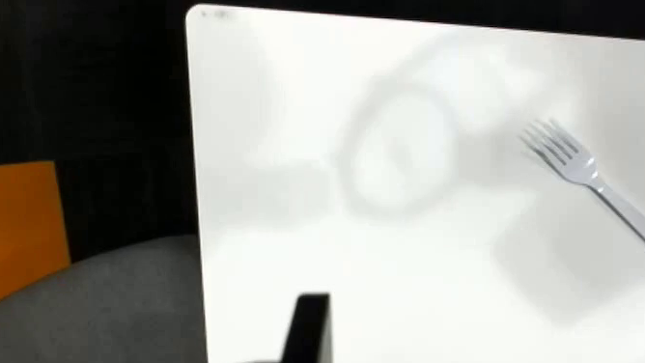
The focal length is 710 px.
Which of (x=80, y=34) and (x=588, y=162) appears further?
(x=80, y=34)

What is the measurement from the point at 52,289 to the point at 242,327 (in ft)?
1.206

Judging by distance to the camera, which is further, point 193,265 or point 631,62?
point 193,265

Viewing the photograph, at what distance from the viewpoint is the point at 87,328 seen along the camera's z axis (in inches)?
31.67

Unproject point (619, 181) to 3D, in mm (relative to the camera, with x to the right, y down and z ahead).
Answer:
(214, 0, 494)

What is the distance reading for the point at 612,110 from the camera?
0.492 metres

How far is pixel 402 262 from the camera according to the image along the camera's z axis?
52.1 centimetres

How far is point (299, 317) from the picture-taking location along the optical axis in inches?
5.62

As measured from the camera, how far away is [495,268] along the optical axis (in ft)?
1.677

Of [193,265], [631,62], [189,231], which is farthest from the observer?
[189,231]

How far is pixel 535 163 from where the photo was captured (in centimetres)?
50.2

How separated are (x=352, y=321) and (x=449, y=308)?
7.3cm

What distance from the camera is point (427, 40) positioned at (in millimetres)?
507

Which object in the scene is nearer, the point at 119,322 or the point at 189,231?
the point at 119,322

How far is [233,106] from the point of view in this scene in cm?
53.2

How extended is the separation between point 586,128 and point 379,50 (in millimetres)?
158

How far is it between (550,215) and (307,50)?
0.213 m

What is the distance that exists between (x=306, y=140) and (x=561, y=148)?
0.184 m

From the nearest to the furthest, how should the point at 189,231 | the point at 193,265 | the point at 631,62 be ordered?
1. the point at 631,62
2. the point at 193,265
3. the point at 189,231

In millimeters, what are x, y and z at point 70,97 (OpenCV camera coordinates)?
(-419, -137, 1247)

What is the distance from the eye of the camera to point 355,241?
1.721ft

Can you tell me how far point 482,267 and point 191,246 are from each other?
398 millimetres

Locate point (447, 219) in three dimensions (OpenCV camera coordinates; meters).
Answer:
(0.092, 0.028, 0.514)
